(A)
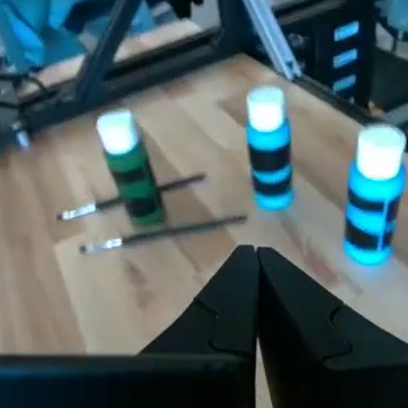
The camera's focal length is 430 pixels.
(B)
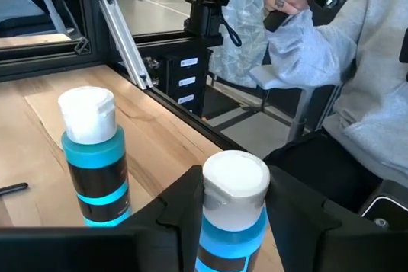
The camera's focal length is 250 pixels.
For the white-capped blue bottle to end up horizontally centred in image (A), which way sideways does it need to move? Left
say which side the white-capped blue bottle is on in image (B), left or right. Left
